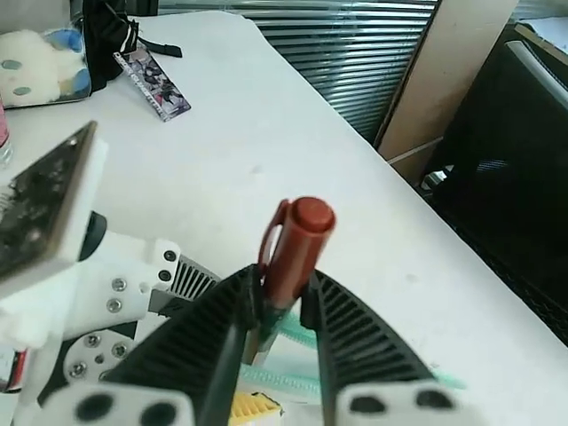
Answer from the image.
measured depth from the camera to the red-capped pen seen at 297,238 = 11.7cm
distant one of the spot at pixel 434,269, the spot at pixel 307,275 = the spot at pixel 434,269
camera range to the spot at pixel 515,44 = 49.6cm
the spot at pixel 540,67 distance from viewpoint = 48.1cm
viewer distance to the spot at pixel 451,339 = 44.1cm
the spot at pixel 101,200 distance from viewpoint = 41.2cm
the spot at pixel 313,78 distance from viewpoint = 104.4cm
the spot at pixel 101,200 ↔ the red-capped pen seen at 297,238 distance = 35.5cm
